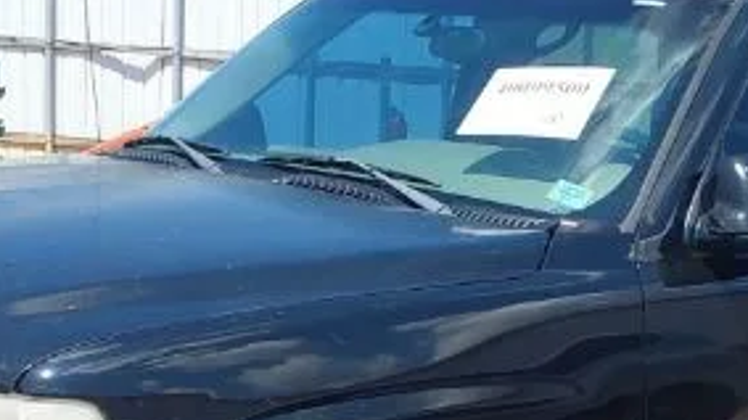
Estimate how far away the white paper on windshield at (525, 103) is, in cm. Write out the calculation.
Opposite edges: (454, 132), (615, 71)
Actual span ≈ 39.0 cm
Span in the image = √((615 - 454)² + (132 - 71)²) = 172 px
Focal length ≈ 1890 px
Distance = focal length · actual span / span in the image = 1890 · 39.0 / 172 = 428.5 cm
